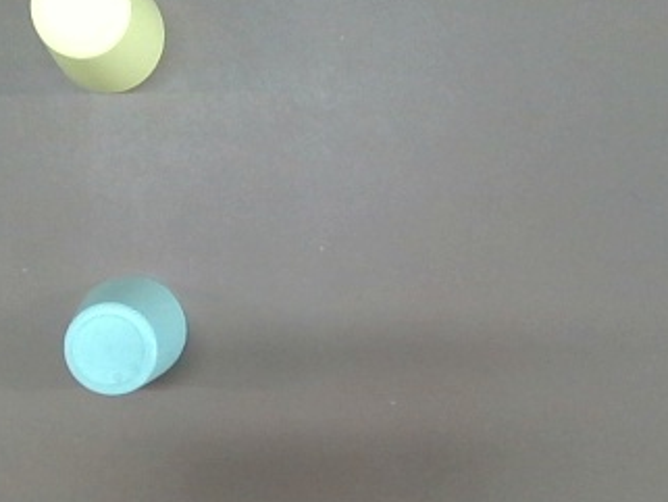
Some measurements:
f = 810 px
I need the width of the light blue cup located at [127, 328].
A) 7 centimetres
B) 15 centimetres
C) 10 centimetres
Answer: A) 7 centimetres
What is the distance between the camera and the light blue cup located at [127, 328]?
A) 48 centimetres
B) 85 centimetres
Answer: A) 48 centimetres
